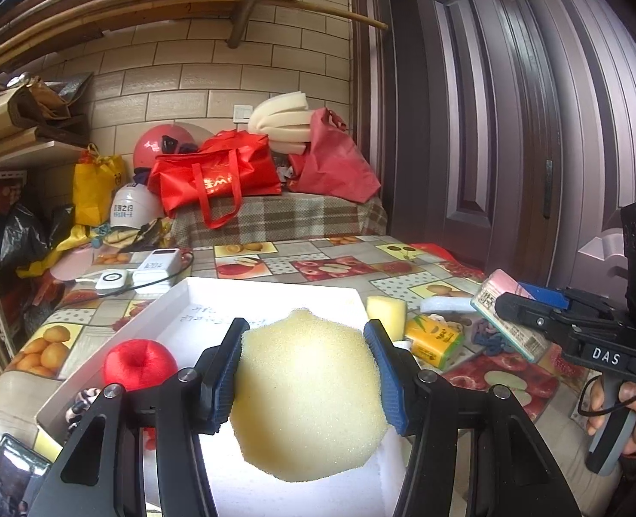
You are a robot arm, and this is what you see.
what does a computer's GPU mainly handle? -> graphics and parallel computation
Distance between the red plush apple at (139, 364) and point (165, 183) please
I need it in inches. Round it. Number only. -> 26
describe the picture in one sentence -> A black gripper with blue pads holds a pale yellow sponge over a white tray on a table with a food-patterned cloth, with bags by a brick wall and a dark door behind.
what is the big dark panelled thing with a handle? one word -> door
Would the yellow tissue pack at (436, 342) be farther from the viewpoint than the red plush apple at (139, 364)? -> yep
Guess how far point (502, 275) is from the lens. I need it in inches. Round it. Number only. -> 7
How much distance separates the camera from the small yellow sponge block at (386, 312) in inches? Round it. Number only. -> 11
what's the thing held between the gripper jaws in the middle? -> a pale yellow sponge
